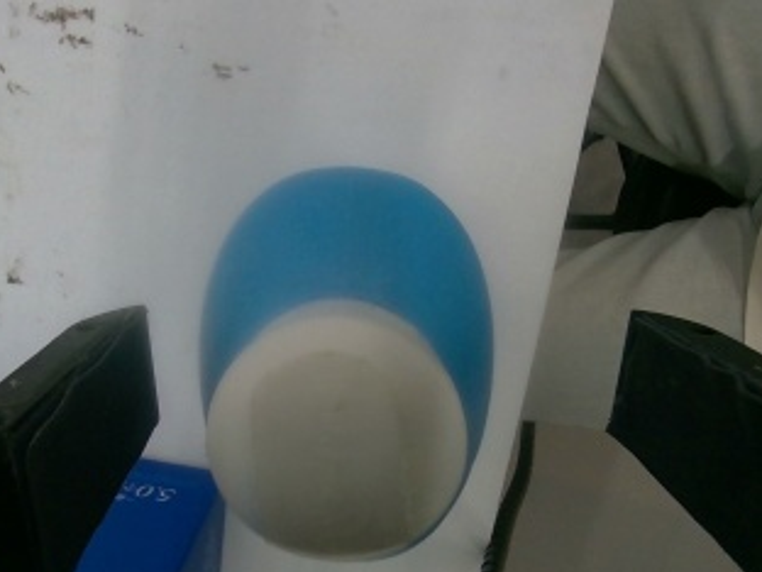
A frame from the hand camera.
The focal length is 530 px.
- the white cap, width
Give it in cm. Reply in plain English.
- The white cap measures 3.2 cm across.
- From where this photo was taken, how far away is the white cap (cm)? Reply in plain English.
- The estimated depth of the white cap from the camera is 6.1 cm.
